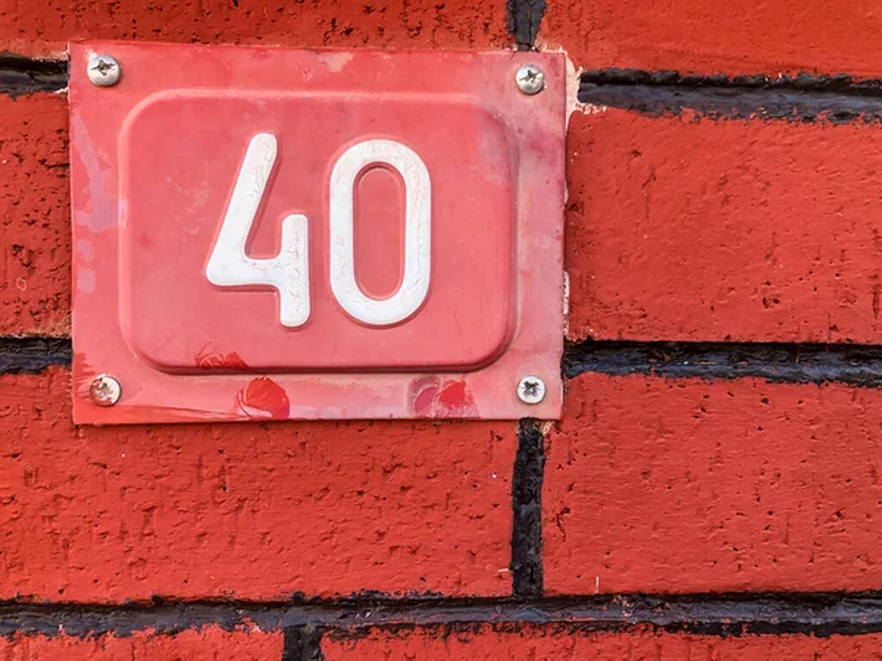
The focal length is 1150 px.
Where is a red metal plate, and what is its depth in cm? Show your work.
Position in the image: (296, 254)
Edge pixels: (75, 228), (560, 237)
Apparent size = √((560 - 75)² + (237 - 228)²) = 485 px
Physical size ≈ 14.3 cm
Depth = focal length × physical size / apparent size = 1150 × 14.3 / 485 = 33.9 cm
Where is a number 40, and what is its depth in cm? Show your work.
Position in the image: (341, 237)
Edge pixels: (215, 243), (429, 234)
Apparent size = √((429 - 215)² + (243 - 234)²) = 214 px
Physical size ≈ 6.3 cm
Depth = focal length × physical size / apparent size = 1150 × 6.3 / 214 = 33.9 cm
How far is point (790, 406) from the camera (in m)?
0.36
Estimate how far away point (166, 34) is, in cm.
34.3
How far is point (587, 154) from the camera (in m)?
0.35
